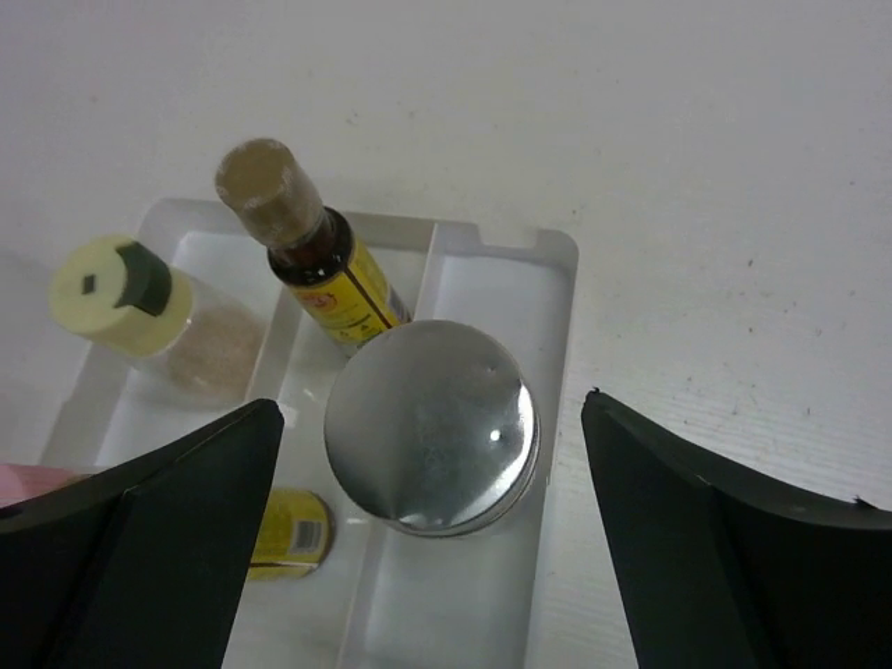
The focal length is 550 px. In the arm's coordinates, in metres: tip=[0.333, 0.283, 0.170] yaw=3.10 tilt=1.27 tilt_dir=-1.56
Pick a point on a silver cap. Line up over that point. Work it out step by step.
Silver cap: pixel (432, 418)
Where the gripper would land: (430, 410)
Offset right in the picture ≈ 0.002 m
Offset up in the picture ≈ -0.003 m
Picture right, in the arm's axes = (cos(yaw), sin(yaw)) = (cos(3.10), sin(3.10)) = (-0.999, 0.042)
Picture up, in the arm's axes = (-sin(yaw), cos(yaw)) = (-0.042, -0.999)
Move = offset right * picture right + offset up * picture up = 0.002 * (-0.999, 0.042) + (-0.003) * (-0.042, -0.999) = (-0.002, 0.003) m
Target = tip + move = (0.333, 0.283) + (-0.002, 0.003) = (0.331, 0.286) m
Length of the move = sqrt((-0.002)^2 + 0.003^2) = 0.004 m
Lined up already (within 0.02 m)? 0.004 < 0.02, so yes
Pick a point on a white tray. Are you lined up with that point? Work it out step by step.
White tray: pixel (395, 600)
Where the gripper would land: (430, 410)
Offset right in the picture ≈ -0.047 m
Offset up in the picture ≈ -0.055 m
Picture right, in the arm's axes = (cos(yaw), sin(yaw)) = (cos(3.10), sin(3.10)) = (-0.999, 0.042)
Picture up, in the arm's axes = (-sin(yaw), cos(yaw)) = (-0.042, -0.999)
Move = offset right * picture right + offset up * picture up = -0.047 * (-0.999, 0.042) + (-0.055) * (-0.042, -0.999) = (0.049, 0.053) m
Target = tip + move = (0.333, 0.283) + (0.049, 0.053) = (0.382, 0.336) m
Length of the move = sqrt(0.049^2 + 0.053^2) = 0.072 m
Lined up (within 0.02 m)? 0.072 >= 0.02, so no
